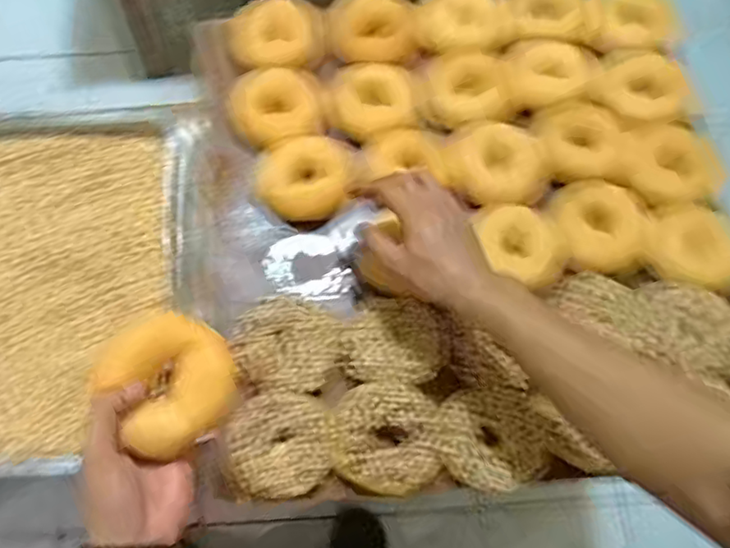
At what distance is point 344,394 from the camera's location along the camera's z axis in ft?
2.046

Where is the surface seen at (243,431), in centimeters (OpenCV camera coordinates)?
(-11.6, 15.1, 59.9)

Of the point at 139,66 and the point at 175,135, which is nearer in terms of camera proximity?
the point at 175,135

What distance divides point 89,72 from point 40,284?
3.707 ft

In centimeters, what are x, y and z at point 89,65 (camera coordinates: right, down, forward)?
(-70.8, -54.0, 156.1)

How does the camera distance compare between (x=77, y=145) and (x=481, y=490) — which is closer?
(x=481, y=490)

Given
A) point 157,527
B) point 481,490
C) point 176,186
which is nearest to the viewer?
point 157,527

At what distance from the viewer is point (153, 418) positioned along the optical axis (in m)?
0.425

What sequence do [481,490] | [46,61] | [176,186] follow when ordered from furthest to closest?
[46,61] → [176,186] → [481,490]

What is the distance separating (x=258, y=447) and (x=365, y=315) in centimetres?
16.6

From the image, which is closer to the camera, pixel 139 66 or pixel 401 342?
pixel 401 342

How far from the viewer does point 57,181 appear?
2.207 ft

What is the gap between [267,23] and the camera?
2.466 ft

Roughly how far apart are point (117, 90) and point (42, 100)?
0.190 meters

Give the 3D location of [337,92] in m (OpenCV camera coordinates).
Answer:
(-0.032, -0.209, 0.734)

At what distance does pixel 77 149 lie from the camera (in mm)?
683

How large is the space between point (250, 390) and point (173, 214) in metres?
0.206

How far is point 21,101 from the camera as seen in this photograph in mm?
1520

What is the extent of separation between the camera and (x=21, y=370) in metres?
0.605

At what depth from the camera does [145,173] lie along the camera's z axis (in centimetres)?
68.1

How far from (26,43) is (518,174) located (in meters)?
1.764

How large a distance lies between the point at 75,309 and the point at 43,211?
121mm

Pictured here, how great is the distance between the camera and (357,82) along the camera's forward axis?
2.429 ft
